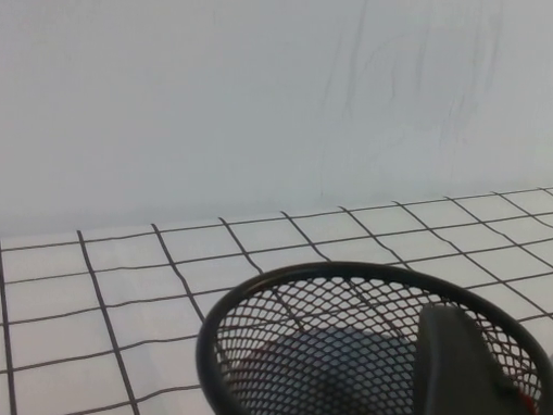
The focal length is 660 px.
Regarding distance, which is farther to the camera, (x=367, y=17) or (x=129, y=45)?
(x=367, y=17)

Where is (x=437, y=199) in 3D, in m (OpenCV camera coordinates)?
(0.132, -0.007, 0.541)

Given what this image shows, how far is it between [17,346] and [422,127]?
330mm

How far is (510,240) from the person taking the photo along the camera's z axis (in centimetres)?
47.6

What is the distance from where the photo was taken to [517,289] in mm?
410

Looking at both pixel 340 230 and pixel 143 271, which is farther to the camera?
pixel 340 230

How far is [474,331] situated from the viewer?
9.6 centimetres

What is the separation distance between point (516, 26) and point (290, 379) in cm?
39.0

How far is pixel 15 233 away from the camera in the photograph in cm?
43.7

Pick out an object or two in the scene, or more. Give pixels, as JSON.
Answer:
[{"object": "mesh holder", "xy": [271, 316]}]

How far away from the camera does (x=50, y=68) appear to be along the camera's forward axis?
0.40m

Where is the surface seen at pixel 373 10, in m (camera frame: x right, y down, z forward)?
(0.067, -0.136, 0.457)

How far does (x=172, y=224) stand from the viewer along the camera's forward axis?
0.47 m

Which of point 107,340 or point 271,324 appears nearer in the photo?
point 271,324

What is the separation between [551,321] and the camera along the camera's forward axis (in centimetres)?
37.8

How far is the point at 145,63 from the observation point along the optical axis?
1.376 ft

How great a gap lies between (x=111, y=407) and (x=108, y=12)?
0.763ft

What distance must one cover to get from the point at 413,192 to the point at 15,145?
30.2 cm
